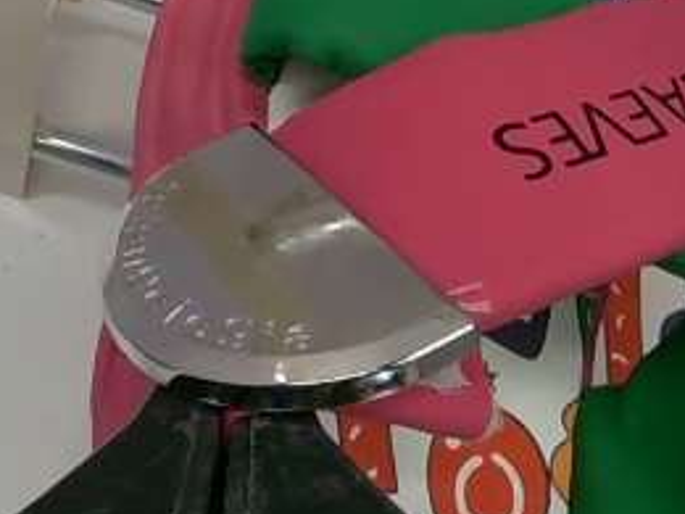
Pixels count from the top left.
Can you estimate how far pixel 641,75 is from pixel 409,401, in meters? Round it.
0.06 m
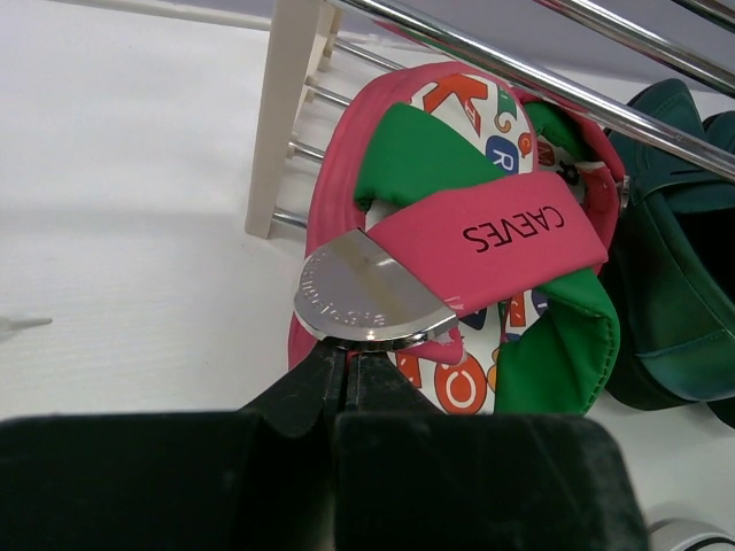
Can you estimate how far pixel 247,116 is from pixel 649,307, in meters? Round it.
0.31 m
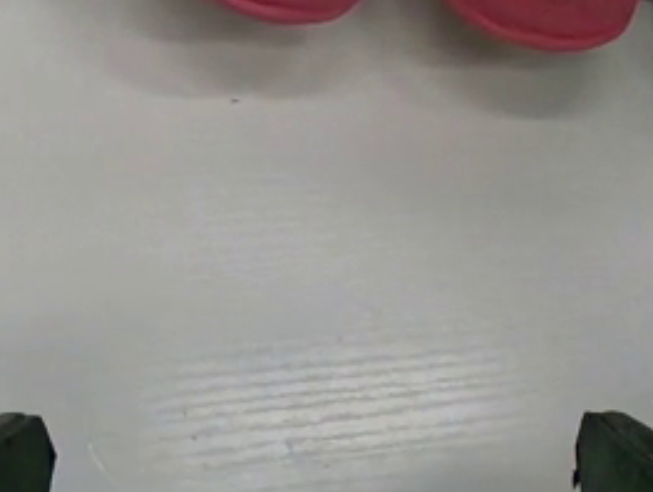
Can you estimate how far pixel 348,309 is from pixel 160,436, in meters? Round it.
0.08 m
